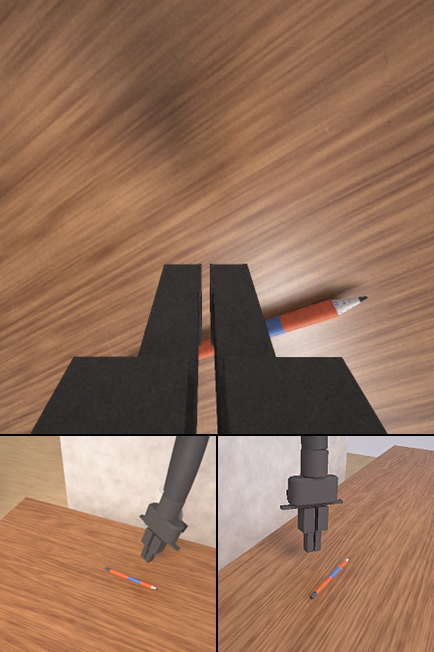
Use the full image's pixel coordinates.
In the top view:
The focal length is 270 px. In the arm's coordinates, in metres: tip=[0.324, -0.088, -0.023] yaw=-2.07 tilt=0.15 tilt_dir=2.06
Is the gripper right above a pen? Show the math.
Pen: pixel (297, 320)
Where the gripper would land: (211, 240)
Error right in the picture ≈ 0.045 m
Error up in the picture ≈ -0.041 m
Picture right, in the arm's axes = (cos(yaw), sin(yaw)) = (cos(-2.07), sin(-2.07)) = (-0.479, -0.878)
Picture up, in the arm's axes = (-sin(yaw), cos(yaw)) = (0.878, -0.479)
Move = error right * picture right + error up * picture up = 0.045 * (-0.479, -0.878) + (-0.041) * (0.878, -0.479) = (-0.058, -0.020) m
Goal = tip + move = (0.324, -0.088) + (-0.058, -0.020) = (0.266, -0.108) m
Length of the move = sqrt((-0.058)^2 + (-0.020)^2) = 0.061 m
Lined up (within 0.02 m)? 0.061 >= 0.02, so no
